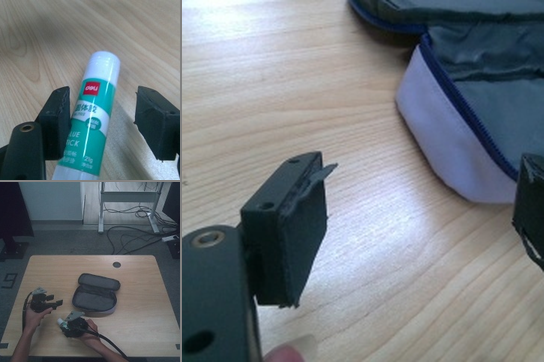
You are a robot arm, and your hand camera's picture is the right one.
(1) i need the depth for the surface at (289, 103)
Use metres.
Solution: 0.199
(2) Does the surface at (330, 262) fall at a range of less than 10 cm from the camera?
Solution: no
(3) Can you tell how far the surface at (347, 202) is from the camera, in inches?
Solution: 6.7
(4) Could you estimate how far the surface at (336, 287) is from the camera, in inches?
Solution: 5.8
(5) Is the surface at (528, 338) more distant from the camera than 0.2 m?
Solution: no
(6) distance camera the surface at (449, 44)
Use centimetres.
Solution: 22.3
